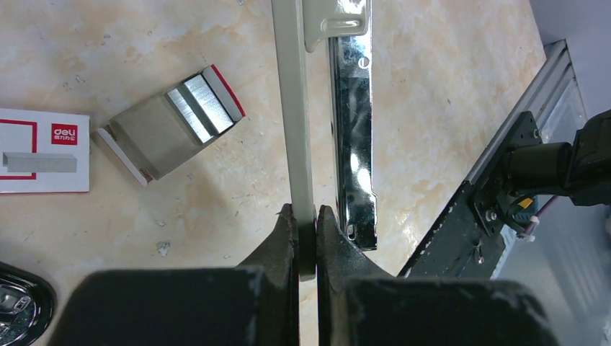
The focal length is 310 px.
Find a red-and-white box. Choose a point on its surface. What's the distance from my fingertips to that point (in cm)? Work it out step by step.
Where the fingertips would meet: pixel (310, 213), depth ≈ 14.9 cm
Red-and-white box: pixel (43, 136), depth ≈ 14.4 cm
Ahead = object depth − fingertip depth = 14.4 − 14.9 = -0.5 cm
Right of the fingertips ≈ -12.5 cm
Down from the fingertips ≈ -3.6 cm
Straight-line distance = √(ahead² + right² + down²) = √((-0.5)² + (-12.5)² + (-3.6)²) = 13.0 cm
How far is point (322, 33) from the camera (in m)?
0.100
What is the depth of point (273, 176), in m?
0.224
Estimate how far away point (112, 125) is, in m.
0.165
